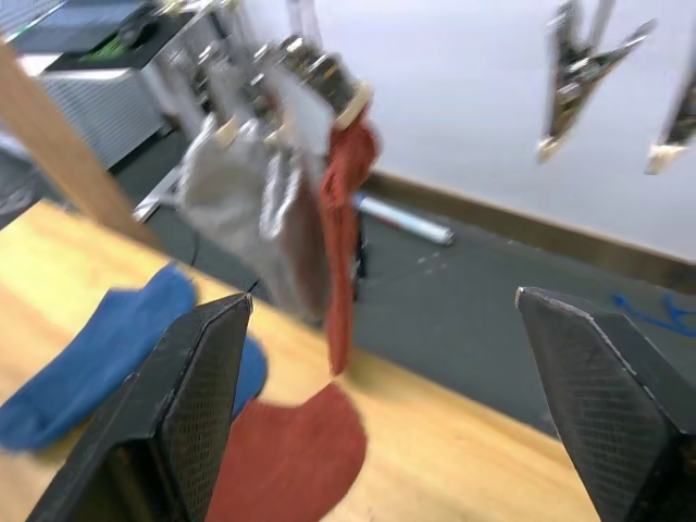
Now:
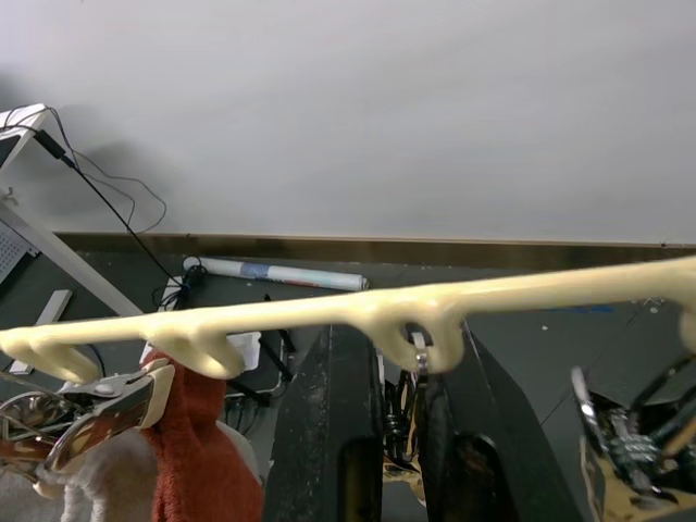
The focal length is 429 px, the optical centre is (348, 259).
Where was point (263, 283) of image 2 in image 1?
[354, 211]
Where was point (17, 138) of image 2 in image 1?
[191, 15]
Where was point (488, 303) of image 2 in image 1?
moved
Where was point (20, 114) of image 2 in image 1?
out of view
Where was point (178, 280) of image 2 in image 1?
hidden
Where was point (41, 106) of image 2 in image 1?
out of view
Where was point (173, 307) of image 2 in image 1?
hidden
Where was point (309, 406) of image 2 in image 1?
on the gripper
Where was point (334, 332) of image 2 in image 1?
on the gripper
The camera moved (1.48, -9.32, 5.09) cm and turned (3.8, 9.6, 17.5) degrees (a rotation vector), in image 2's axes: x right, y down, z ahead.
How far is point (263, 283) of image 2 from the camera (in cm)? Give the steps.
In image 1: (354, 211)
Lens distortion: small
Corrected for the turn = (354, 211) rotated by (-3.8, -9.6, -17.5) degrees = (272, 250)
Disparity in y = 250 − 283 = -33 px
Pixels from centre = 250 − 259 = -9 px
Depth = (focal length × move down − pixels from centre × move ahead) / disparity = (429 × (-9.32) − (-9) × 5.09) / (-33) = (-3998.28 − (-45.81)) / (-33) = -3952.47 / (-33) = 119.8 cm
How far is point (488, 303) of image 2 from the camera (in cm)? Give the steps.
In image 1: it moved, so can't triangulate
Estimated depth ≈ 6.3 cm
